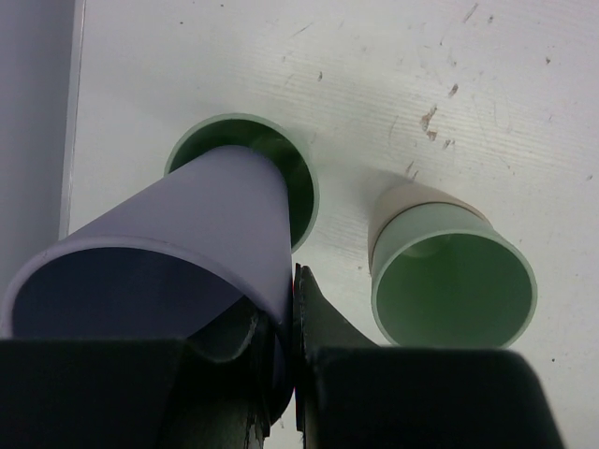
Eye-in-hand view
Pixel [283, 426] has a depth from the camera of 16.2 in.
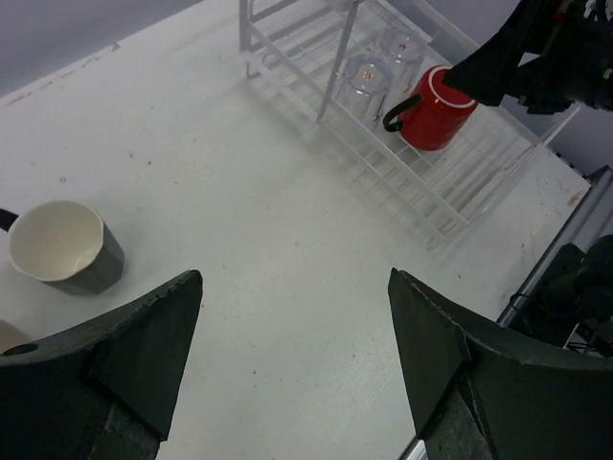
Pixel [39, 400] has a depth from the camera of 2.5 in.
